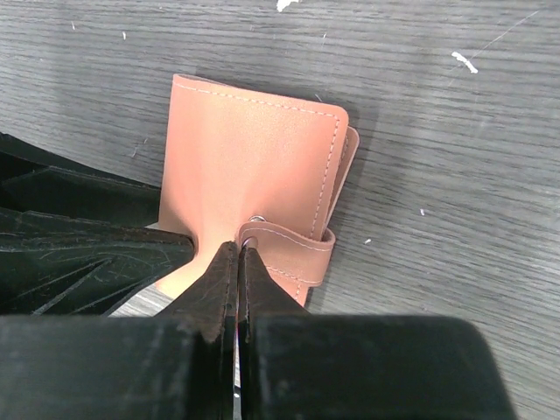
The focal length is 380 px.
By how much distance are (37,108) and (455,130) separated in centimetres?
21.9

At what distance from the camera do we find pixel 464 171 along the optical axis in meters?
0.134

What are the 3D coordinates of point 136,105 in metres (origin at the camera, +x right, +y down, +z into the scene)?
(-0.071, -0.052, 0.181)

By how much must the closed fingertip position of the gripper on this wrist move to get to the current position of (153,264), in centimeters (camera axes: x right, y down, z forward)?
(-3.7, 0.6, 0.8)

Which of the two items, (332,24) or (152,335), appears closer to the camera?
(152,335)

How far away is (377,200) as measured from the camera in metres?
0.149

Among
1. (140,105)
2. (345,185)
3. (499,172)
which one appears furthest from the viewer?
(140,105)

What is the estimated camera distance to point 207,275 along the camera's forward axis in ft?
0.349

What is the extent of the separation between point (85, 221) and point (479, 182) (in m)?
0.140

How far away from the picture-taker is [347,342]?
33 millimetres

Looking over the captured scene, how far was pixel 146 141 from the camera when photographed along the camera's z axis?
185 millimetres

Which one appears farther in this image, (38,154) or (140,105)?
(140,105)

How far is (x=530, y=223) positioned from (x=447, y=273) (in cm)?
3.2

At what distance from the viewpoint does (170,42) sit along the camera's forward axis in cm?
16.4

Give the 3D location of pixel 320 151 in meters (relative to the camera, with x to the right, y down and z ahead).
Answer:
(0.014, -0.020, 0.134)

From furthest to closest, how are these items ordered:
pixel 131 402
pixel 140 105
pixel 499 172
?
1. pixel 140 105
2. pixel 499 172
3. pixel 131 402

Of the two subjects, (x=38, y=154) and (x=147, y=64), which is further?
(x=147, y=64)

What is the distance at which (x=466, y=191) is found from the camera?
5.34 inches

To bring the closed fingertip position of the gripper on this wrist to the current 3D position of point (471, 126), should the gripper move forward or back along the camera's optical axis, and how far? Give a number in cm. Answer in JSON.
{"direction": "back", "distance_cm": 1.9}

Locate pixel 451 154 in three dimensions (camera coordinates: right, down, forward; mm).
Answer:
(58, -19, 134)

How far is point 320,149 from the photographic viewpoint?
0.134 meters

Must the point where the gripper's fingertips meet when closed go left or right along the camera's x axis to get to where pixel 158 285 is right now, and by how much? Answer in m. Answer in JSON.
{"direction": "left", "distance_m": 0.046}

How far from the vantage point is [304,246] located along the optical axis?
0.145 m

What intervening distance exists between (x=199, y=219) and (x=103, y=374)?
135 mm

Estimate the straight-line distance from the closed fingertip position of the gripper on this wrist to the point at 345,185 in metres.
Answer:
0.050

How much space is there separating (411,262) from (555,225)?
0.151 ft

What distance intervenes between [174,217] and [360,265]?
84 mm
